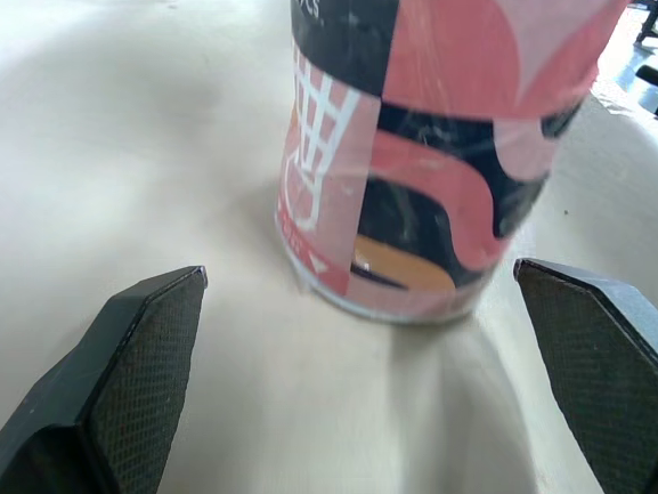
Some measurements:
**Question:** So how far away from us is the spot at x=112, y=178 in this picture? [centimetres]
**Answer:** About 12.7 centimetres.

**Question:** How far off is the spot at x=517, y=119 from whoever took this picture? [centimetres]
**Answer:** About 7.1 centimetres.

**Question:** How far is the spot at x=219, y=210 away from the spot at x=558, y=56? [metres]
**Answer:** About 0.088 metres.

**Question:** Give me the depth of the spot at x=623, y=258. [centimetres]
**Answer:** About 12.5 centimetres.

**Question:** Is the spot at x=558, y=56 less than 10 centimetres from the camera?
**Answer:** Yep.

